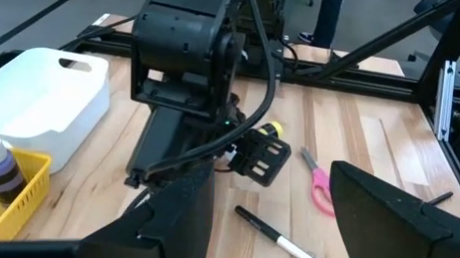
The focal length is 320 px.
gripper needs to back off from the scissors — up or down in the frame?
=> up
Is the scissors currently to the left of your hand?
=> no
